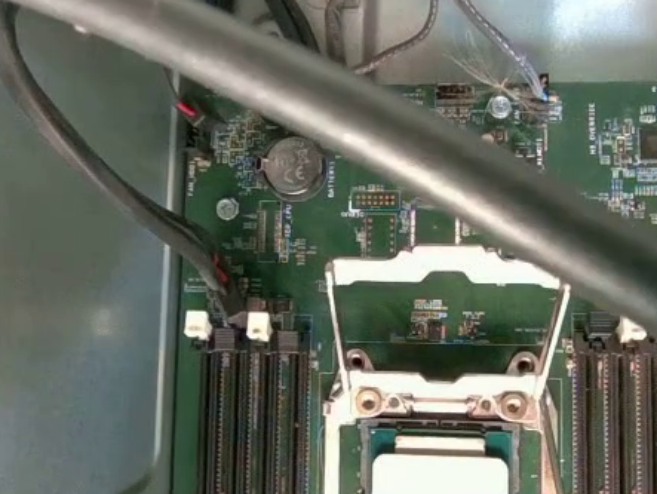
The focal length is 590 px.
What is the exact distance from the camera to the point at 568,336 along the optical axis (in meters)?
0.187

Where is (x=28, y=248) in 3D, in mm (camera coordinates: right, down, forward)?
(-67, 0, 136)

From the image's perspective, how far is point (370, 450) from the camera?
18.8 cm

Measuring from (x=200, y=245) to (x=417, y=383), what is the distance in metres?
0.080

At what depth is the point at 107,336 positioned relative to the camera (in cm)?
17.0

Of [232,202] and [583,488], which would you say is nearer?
[583,488]

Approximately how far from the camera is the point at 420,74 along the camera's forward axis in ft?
0.713

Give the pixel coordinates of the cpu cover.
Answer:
(447, 264)

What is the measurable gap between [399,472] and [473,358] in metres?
0.044

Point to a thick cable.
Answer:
[343,106]

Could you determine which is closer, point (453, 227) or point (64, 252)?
point (64, 252)

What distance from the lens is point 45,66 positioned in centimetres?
14.1

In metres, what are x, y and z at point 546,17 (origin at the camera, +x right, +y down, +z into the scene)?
(0.082, -0.086, 0.215)

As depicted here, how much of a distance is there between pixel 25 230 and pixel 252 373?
90 mm

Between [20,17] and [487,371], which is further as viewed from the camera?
[487,371]

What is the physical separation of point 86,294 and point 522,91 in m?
0.149

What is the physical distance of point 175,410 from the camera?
20.5 cm

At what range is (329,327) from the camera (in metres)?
0.200

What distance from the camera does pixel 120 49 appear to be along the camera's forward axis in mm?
175
